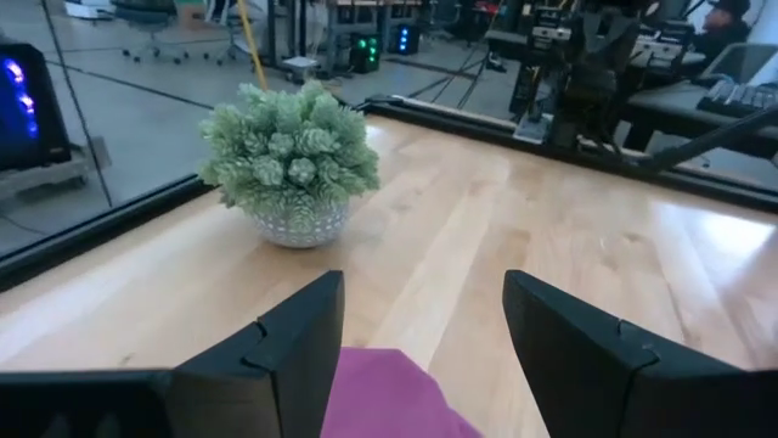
| end effector line-up move for the magenta cloth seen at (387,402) | left: 0.5 in and down: 4.2 in |
| gripper approach offset of the magenta cloth | 2.7 in |
